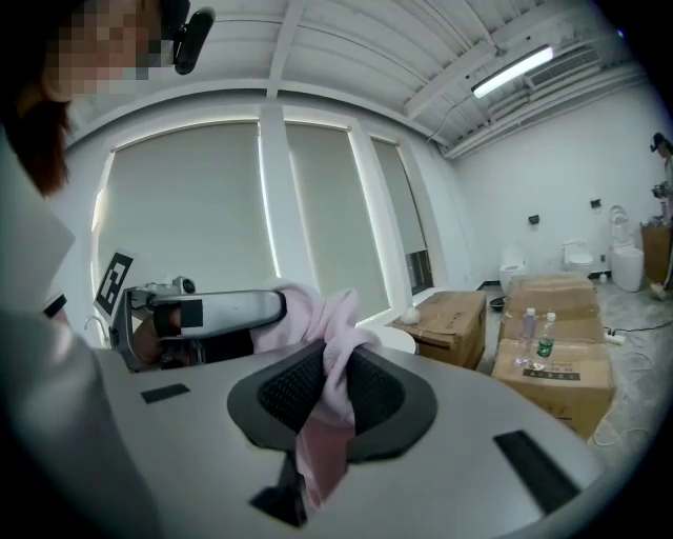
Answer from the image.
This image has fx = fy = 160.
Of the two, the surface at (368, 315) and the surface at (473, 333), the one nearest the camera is the surface at (473, 333).
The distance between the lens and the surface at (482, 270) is 2.37 m.
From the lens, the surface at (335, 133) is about 1.49 m away.
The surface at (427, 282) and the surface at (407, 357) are 2.27 m apart.
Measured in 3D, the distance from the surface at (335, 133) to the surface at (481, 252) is 3.06 m.
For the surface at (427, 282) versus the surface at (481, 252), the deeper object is the surface at (481, 252).
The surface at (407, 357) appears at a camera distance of 0.07 m.
